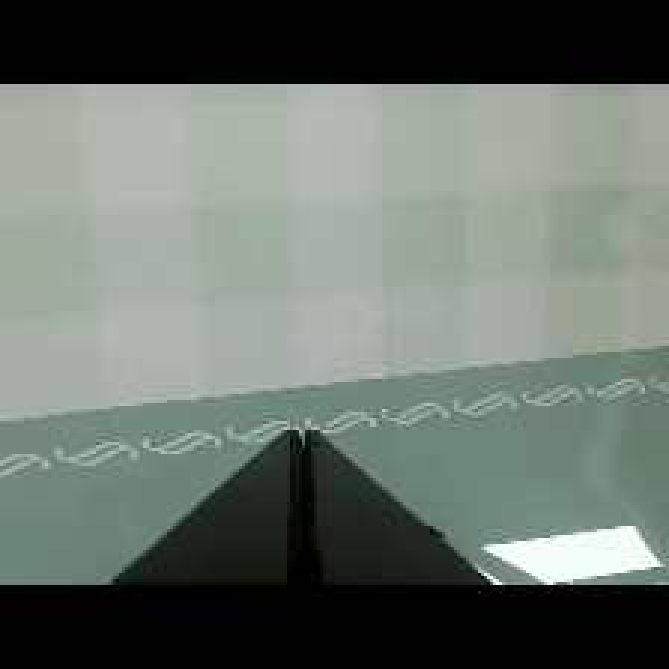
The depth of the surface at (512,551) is 35.9 cm.
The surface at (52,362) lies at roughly 28.5 cm from the camera.
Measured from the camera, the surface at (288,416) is 31.5 cm away.
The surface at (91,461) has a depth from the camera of 29.6 cm.
